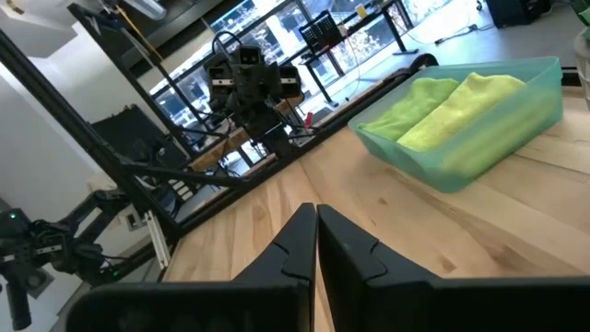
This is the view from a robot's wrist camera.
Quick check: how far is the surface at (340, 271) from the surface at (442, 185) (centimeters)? About 31 centimeters.
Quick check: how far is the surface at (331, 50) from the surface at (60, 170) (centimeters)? About 361 centimeters.
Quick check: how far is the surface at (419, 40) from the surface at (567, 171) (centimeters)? About 450 centimeters.
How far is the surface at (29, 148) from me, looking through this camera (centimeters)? Looks like 330 centimeters.
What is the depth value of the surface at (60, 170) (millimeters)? The camera is 3409 millimeters from the surface at (60, 170).
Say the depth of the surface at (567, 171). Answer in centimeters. It's about 28 centimeters away.
